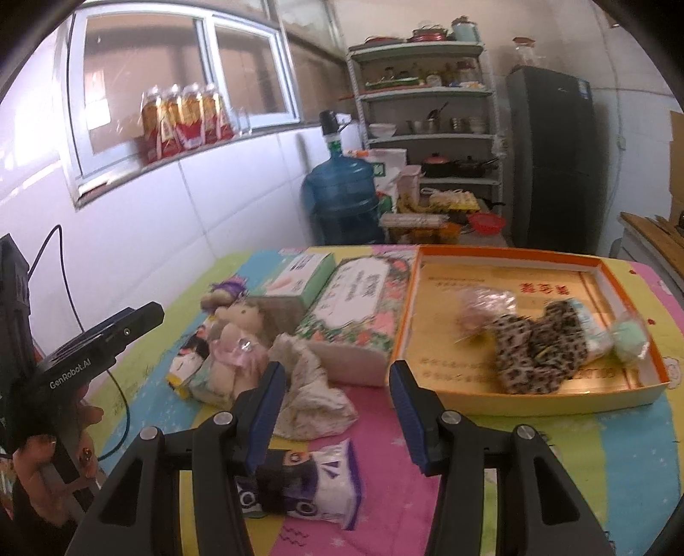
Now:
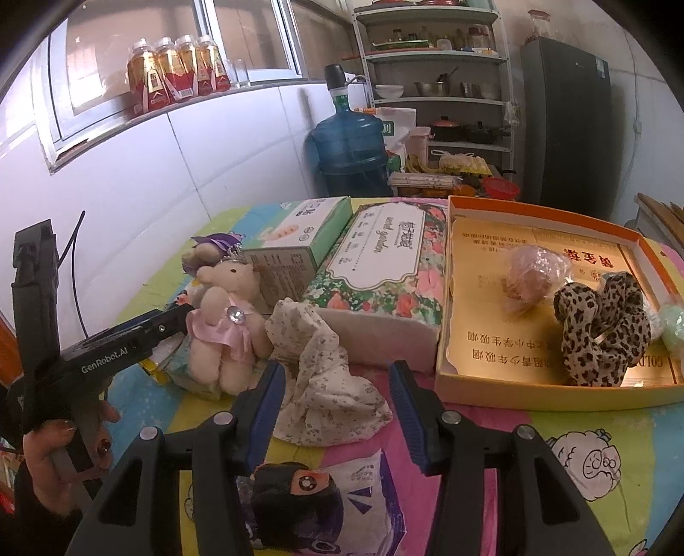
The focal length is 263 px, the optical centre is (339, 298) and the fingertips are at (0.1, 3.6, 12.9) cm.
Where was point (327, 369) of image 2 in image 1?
[311, 381]
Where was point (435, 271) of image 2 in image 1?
[390, 313]
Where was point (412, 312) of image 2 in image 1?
[367, 343]
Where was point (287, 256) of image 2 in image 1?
[283, 302]
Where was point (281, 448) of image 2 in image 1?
[279, 442]
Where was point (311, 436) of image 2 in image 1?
[299, 431]
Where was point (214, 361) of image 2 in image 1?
[230, 378]
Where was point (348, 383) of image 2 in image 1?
[325, 391]
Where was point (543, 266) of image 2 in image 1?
[483, 303]
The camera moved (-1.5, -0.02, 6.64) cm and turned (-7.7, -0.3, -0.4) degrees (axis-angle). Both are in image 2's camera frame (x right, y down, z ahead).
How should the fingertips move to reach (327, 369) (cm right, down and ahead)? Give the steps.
Match in image 1: (311, 381)
Lens distortion: too large to triangulate
Estimated depth ≈ 13.3 cm
Right of the camera = (x − centre x) × depth ÷ focal length = (327 − 339) × 13.3 ÷ 263 = -0.6 cm
Down from the camera = (y − centre y) × depth ÷ focal length = (369 − 298) × 13.3 ÷ 263 = 3.6 cm
Offset = (right, down, depth) − fingertips = (-0.6, 3.6, 13.3) − (0.1, 3.6, 12.9) = (-0.7, 0.0, 0.4) cm
Would closing now pinch that exact spot? yes
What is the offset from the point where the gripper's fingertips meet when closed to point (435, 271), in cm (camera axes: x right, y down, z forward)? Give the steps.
Match in image 1: (390, 313)
Lens distortion: too large to triangulate
Estimated depth ≈ 15.2 cm
Right of the camera ≈ 5.9 cm
Down from the camera ≈ -1.6 cm
Offset = (right, down, depth) − fingertips = (5.9, -1.6, 15.2) − (0.1, 3.6, 12.9) = (5.8, -5.2, 2.3) cm
Would closing now pinch that exact spot? no
